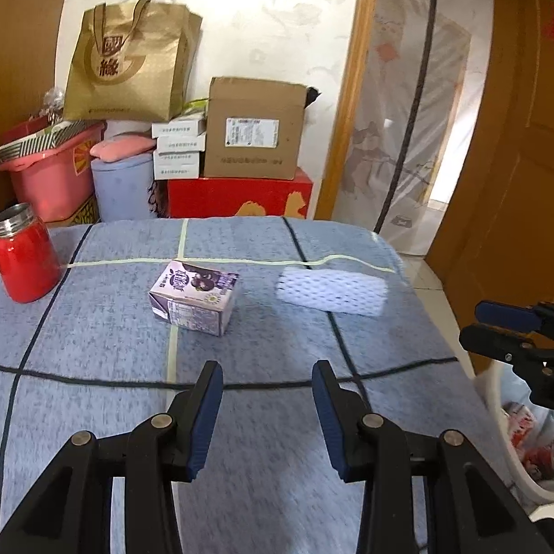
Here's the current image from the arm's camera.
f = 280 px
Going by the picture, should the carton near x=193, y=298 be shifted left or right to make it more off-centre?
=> Left
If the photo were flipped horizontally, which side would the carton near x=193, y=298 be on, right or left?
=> Right
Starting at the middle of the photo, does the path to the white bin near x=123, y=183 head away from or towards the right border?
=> Away from
